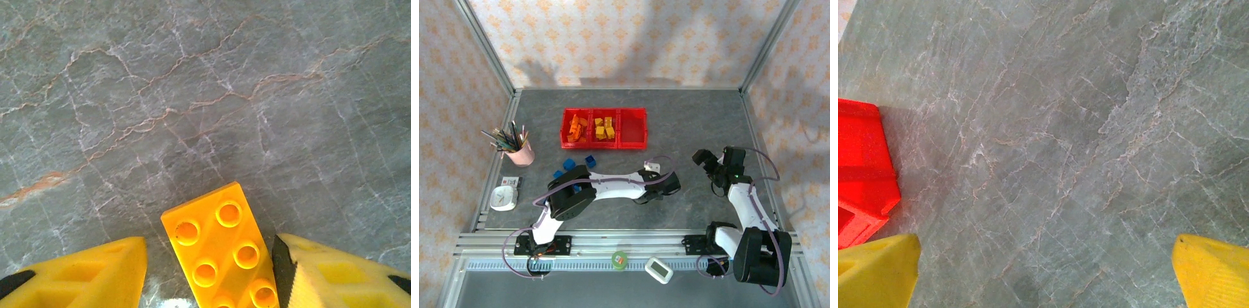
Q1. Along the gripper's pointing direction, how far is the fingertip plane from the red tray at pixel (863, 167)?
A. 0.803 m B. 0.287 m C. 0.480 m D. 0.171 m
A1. D. 0.171 m

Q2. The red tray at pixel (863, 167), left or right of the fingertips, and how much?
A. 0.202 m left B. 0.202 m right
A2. A. 0.202 m left

